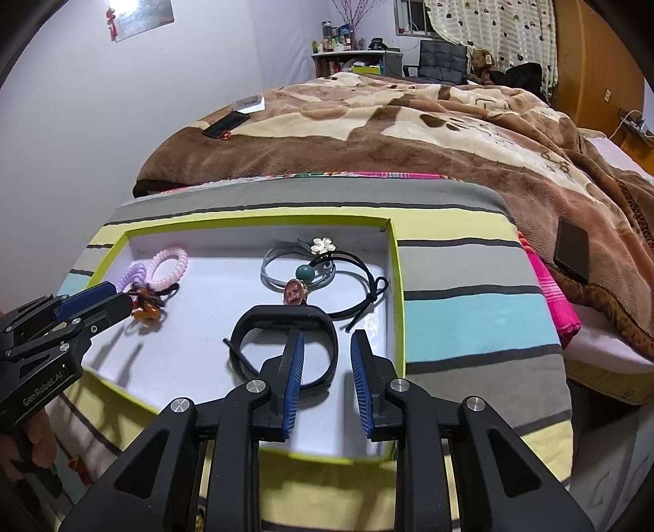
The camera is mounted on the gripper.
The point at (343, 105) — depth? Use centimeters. Roughly 69.0cm
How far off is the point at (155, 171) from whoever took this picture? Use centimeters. Roughly 58.9cm
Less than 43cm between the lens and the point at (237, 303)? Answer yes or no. Yes
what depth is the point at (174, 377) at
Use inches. Roughly 5.5in
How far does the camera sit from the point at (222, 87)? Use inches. Roughly 49.4in
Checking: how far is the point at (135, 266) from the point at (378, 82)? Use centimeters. Roughly 139.9cm
